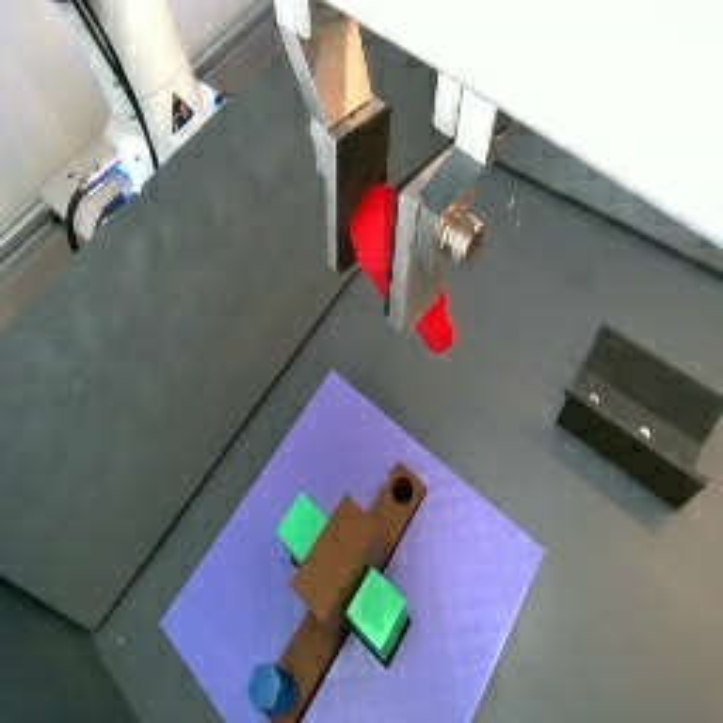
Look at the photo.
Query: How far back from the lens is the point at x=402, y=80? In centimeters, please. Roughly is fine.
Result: Maybe 60 centimeters.
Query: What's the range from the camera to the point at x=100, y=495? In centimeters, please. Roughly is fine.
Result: The depth is 42 centimeters.
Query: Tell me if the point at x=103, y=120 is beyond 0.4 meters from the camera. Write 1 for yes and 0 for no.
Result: 1
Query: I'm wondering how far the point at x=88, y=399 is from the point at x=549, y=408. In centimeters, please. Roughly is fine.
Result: Straight line: 46 centimeters.
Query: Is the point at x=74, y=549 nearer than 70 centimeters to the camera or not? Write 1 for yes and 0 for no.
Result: 1
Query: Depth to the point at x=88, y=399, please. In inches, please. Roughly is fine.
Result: 16 inches or so.
